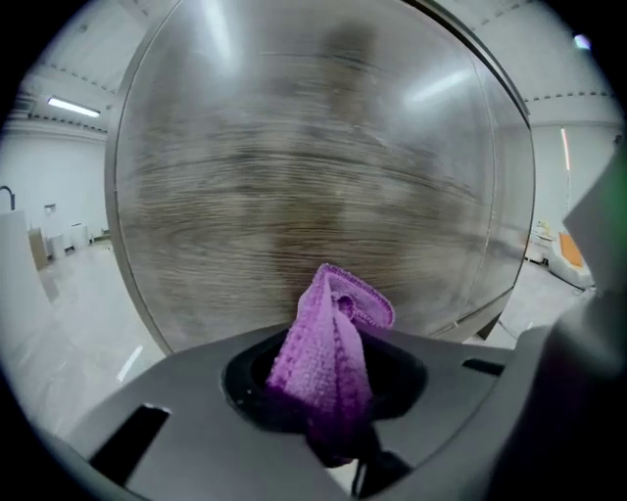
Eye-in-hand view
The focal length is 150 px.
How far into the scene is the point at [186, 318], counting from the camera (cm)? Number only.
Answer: 13.4
